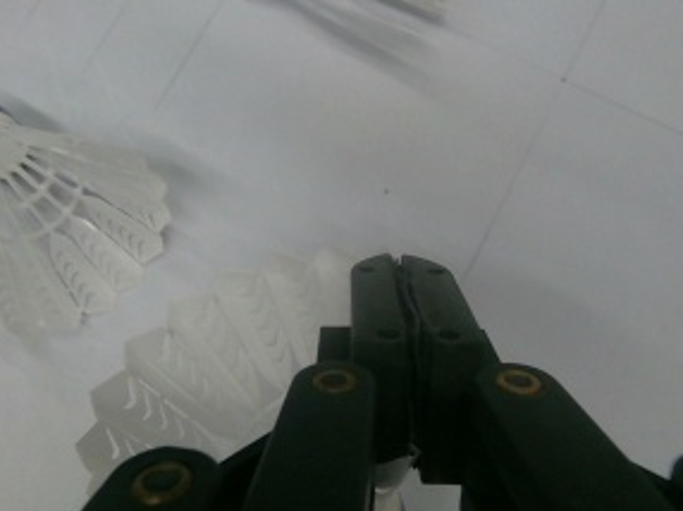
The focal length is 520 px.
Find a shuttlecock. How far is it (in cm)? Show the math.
Pixel: (48, 220)
Edge pixels: (46, 132), (46, 330)
Span in pixels = 330 - 132 = 198 px
Actual span ≈ 6.5 cm
Depth = focal length * actual span / span in pixels = 520 * 6.5 / 198 = 17.1 cm
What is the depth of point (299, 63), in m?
0.179
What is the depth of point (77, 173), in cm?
17.2
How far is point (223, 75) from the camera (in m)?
0.180
